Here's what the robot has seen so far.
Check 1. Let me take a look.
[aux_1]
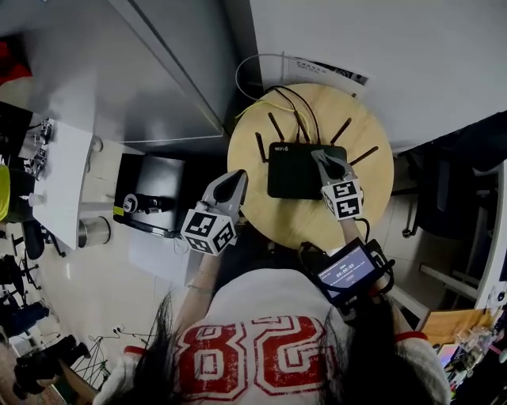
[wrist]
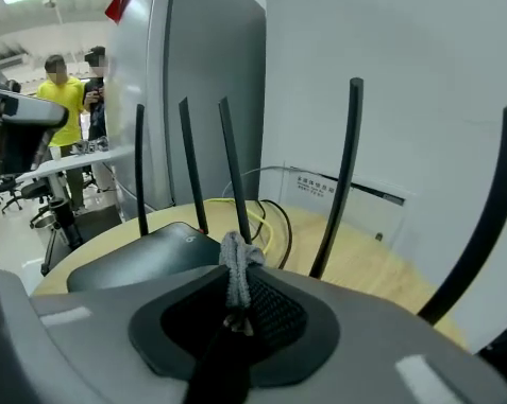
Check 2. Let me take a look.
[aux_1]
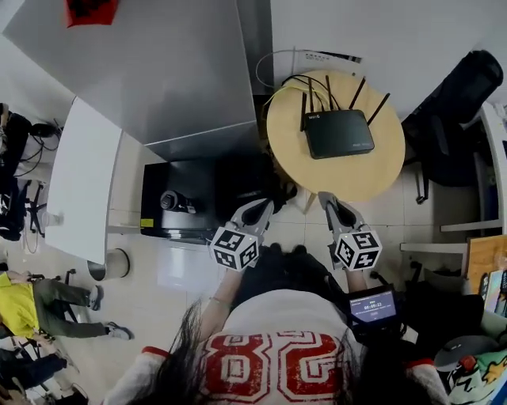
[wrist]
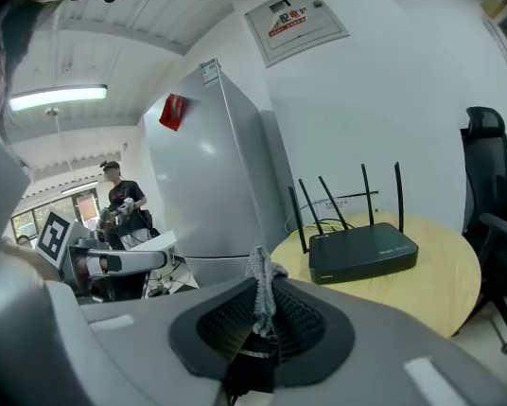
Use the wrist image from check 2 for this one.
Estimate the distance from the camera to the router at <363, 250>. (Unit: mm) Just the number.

245

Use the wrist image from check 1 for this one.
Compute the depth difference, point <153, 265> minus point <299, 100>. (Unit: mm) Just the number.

-198

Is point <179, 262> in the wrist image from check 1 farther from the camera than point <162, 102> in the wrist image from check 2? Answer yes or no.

No

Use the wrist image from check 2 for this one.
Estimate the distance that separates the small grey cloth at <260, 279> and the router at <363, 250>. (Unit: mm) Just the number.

279

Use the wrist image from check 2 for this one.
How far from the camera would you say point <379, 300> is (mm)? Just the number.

156

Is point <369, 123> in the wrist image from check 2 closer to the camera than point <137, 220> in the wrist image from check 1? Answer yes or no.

No

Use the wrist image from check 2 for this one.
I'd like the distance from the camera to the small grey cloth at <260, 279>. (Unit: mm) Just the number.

97

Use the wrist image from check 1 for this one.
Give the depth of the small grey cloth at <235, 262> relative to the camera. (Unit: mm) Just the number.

106

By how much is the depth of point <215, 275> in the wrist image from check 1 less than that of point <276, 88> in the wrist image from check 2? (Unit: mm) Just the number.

513

